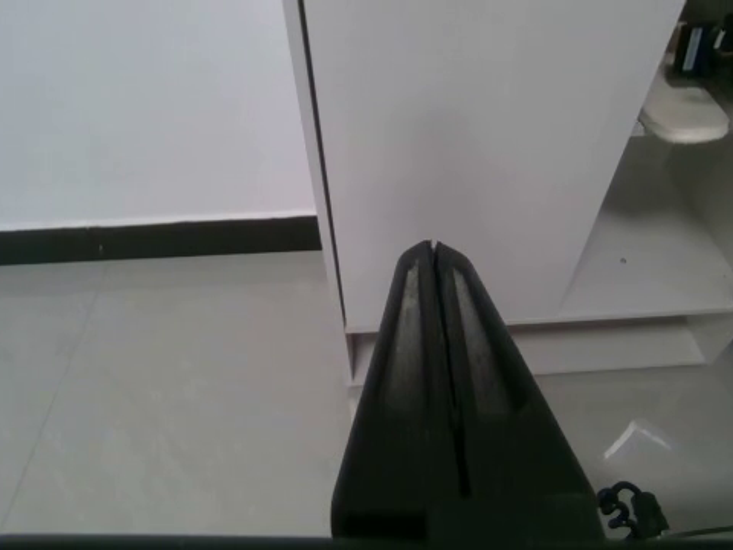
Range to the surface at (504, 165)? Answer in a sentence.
The camera is 35.9 centimetres from the surface at (504, 165).
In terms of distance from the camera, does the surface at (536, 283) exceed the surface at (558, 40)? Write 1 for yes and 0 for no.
1
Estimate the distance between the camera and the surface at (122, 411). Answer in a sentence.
It's 60.6 centimetres away.
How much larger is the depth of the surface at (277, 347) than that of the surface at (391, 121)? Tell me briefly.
32.4 centimetres farther.
